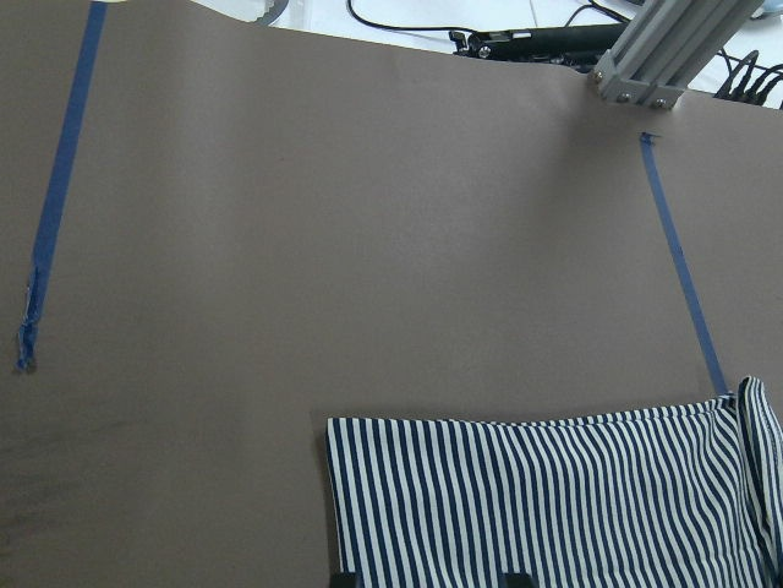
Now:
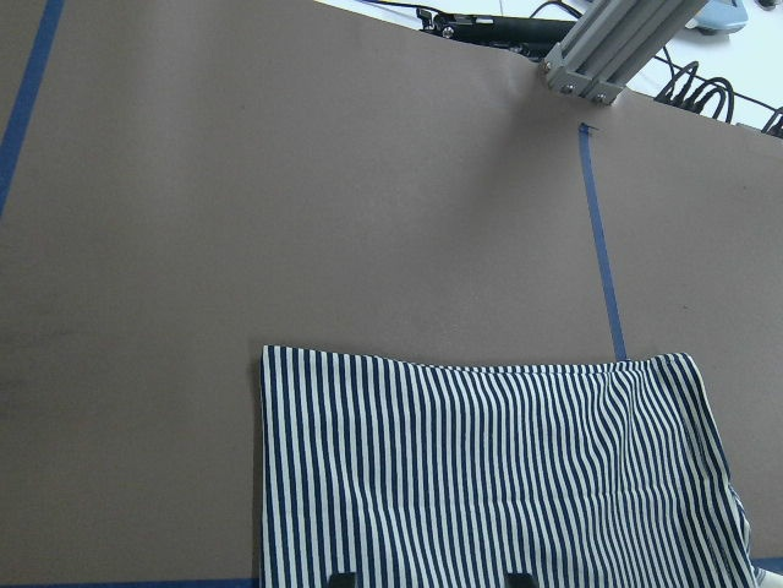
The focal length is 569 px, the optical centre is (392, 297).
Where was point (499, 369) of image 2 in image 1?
[589, 419]
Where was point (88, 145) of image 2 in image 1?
[126, 218]
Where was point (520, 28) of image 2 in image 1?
[560, 38]
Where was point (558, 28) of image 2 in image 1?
[600, 33]
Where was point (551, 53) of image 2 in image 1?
[601, 61]
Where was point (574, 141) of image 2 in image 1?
[636, 153]
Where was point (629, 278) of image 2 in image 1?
[718, 299]
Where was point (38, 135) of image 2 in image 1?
[74, 214]
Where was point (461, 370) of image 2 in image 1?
[547, 425]
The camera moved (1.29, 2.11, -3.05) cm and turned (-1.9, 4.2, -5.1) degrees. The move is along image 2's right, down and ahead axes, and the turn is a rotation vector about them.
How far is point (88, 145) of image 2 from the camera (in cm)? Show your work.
Match in image 1: (126, 218)
Lens distortion: small
With the camera's turn undone = (126, 218) rotated by (1.9, -4.2, 5.1) degrees = (81, 169)
Shift in y = 169 - 145 = 24 px
Pixels from centre = 169 - 297 = -128 px
Depth = (focal length · move down - pixels from centre · move ahead) / shift = (569 · 2.11 - (-128) · (-3.05)) / 24 = (1200.59 - 390.4) / 24 = 810.19 / 24 = 33.8 cm
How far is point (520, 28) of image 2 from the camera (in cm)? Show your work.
Match in image 1: (560, 38)
Lens distortion: small
With the camera's turn undone = (560, 38) rotated by (1.9, -4.2, 5.1) degrees = (541, 35)
Shift in x = 541 - 520 = 21 px
Pixels from centre = 541 - 392 = 149 px
Depth = (focal length · move right - pixels from centre · move ahead) / shift = (569 · 1.29 - 149 · (-3.05)) / 21 = (734.01 - (-454.45)) / 21 = 1188.46 / 21 = 56.6 cm
